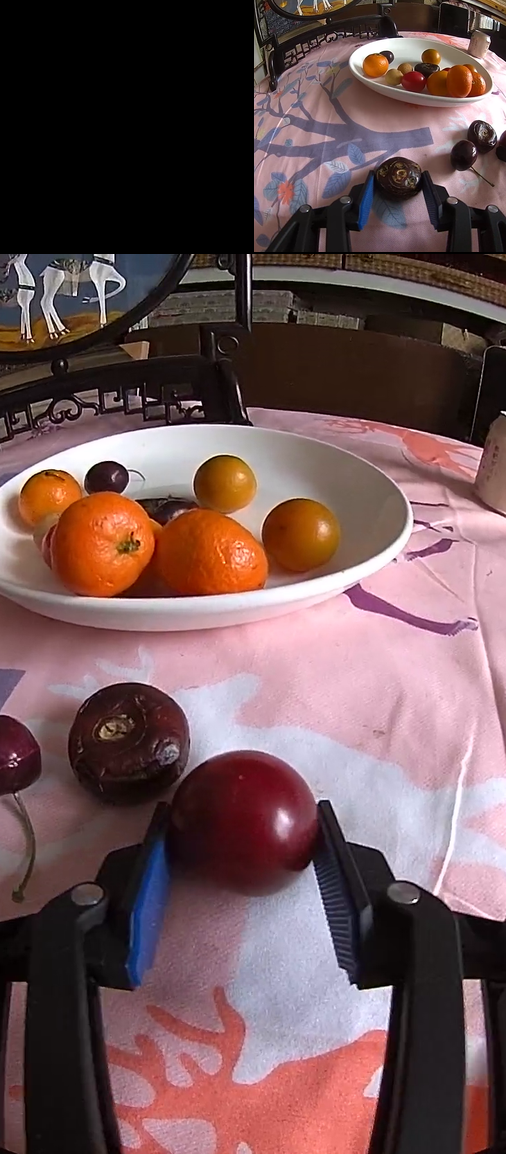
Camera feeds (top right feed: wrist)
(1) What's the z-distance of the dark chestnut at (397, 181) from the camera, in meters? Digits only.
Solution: 0.105
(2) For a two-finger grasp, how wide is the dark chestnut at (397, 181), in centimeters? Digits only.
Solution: 3.6
